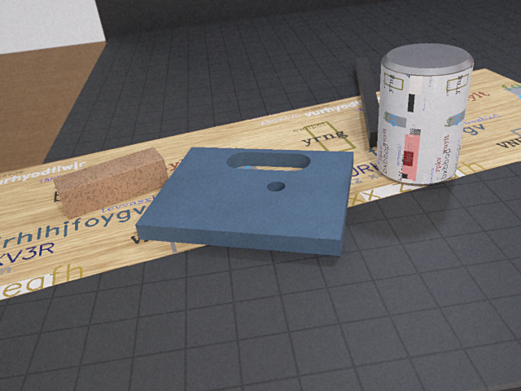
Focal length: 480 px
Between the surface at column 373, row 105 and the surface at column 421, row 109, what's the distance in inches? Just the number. 6
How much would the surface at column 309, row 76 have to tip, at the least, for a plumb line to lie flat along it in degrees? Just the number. 90
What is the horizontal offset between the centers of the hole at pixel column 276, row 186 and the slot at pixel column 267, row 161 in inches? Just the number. 2
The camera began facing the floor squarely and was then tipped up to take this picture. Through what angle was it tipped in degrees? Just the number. 57
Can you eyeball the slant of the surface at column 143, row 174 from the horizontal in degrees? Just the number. 90
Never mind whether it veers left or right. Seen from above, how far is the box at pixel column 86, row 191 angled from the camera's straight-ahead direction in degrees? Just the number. 64
